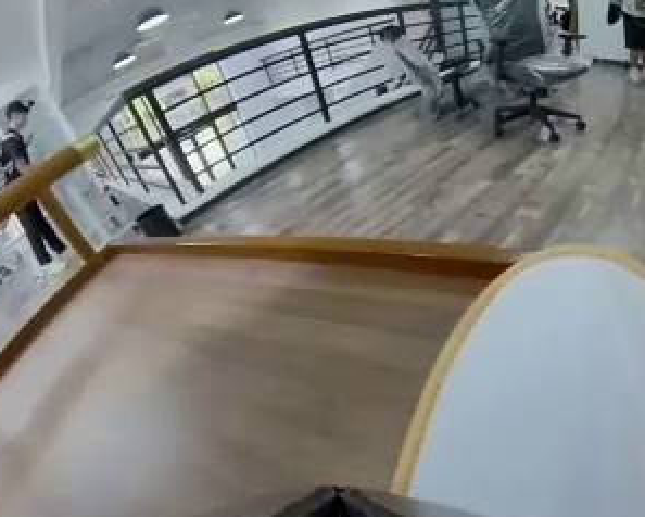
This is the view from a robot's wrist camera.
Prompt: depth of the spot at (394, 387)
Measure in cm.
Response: Approx. 12.8 cm.

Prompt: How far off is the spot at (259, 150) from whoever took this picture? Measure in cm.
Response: Approx. 296.6 cm.

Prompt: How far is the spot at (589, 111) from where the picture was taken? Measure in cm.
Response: Approx. 220.2 cm.

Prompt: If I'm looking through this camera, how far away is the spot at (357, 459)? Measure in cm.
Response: Approx. 10.6 cm.

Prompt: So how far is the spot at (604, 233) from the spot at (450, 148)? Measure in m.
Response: Approx. 1.215 m.

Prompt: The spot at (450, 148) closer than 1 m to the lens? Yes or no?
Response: No.

